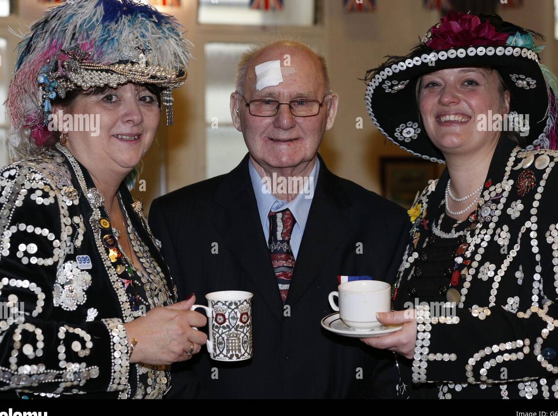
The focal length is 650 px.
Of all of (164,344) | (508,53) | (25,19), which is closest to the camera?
(164,344)

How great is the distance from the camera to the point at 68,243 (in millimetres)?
1844

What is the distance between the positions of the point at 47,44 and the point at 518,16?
4971 millimetres

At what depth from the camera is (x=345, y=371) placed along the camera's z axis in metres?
2.34

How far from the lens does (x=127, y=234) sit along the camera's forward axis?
2226 millimetres

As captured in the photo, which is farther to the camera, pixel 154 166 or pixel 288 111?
pixel 154 166

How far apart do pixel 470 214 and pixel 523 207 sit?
0.27m

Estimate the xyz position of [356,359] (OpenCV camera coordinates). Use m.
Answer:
(0.29, 0.56, 2.37)

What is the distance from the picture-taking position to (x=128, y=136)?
2110 mm

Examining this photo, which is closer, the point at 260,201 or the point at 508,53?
the point at 508,53

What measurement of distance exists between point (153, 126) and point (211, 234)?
0.48 metres

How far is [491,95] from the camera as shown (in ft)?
7.57

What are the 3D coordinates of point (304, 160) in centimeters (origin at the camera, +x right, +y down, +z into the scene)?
(10, -19, 251)

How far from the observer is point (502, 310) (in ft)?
6.25

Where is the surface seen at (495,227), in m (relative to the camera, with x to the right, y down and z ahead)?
(0.70, 0.06, 2.07)

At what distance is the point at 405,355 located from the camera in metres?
1.93

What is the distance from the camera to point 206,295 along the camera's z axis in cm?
195

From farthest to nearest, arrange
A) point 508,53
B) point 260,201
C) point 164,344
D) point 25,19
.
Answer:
1. point 25,19
2. point 260,201
3. point 508,53
4. point 164,344

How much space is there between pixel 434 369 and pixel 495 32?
3.84 feet

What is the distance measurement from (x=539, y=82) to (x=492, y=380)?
1058 millimetres

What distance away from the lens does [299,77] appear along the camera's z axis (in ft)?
8.25

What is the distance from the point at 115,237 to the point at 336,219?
2.77 feet

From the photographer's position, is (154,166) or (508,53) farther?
(154,166)
